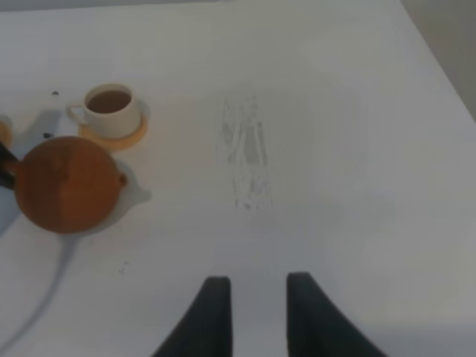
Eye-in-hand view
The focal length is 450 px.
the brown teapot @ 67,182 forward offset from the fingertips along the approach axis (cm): 22.9
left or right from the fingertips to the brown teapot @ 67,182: left
